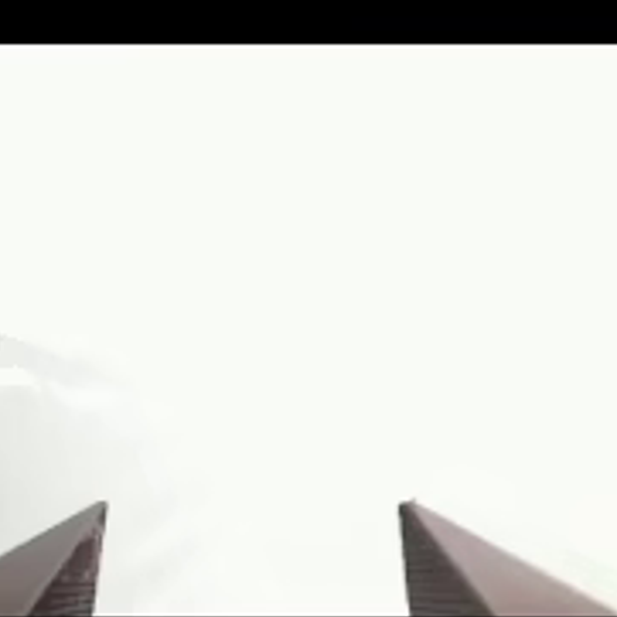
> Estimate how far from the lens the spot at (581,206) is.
~16.2 inches
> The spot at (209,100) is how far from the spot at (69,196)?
~3.0 inches
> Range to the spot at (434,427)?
~15.7 inches
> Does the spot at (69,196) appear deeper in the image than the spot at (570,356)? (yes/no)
no
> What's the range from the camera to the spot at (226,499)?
~14.7 inches
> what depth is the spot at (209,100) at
~14.3 inches
